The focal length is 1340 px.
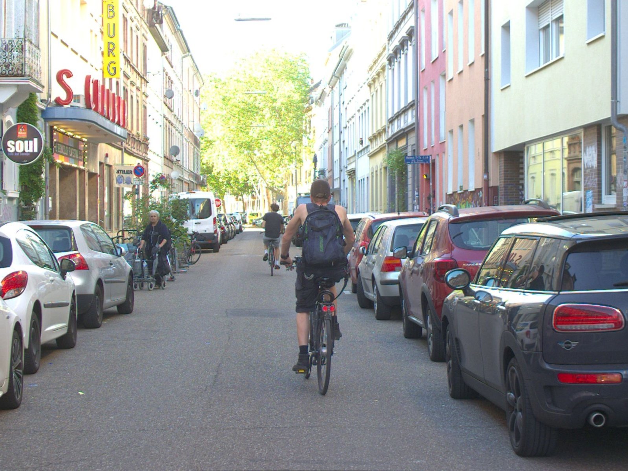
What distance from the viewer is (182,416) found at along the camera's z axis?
32.6 ft

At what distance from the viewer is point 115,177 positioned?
2108 inches

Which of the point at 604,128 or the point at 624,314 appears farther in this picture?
the point at 604,128

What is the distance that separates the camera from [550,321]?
26.3ft

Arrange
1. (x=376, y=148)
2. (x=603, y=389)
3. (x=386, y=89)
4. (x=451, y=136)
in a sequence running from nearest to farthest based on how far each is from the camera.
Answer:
1. (x=603, y=389)
2. (x=451, y=136)
3. (x=386, y=89)
4. (x=376, y=148)

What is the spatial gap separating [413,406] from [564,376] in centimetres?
307

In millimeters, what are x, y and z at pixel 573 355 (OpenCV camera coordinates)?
(1509, 692, 7857)

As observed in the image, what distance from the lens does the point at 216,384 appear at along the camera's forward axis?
38.8 feet

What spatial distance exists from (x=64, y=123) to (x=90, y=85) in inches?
214

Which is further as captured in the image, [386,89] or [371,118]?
[371,118]

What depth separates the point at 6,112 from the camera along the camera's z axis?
31359 mm

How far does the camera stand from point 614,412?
776cm

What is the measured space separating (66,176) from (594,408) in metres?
34.2

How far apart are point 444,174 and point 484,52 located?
38.1ft

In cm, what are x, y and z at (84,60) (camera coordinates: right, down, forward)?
(-743, -562, 4340)

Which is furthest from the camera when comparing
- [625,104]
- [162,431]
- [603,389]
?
[625,104]

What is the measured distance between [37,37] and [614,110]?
1483cm

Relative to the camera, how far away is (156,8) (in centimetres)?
7050

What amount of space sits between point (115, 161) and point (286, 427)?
44.6 m

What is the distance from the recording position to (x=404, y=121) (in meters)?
58.0

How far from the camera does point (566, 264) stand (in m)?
8.11

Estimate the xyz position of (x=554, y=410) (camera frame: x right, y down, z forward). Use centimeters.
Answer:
(142, 102, 795)
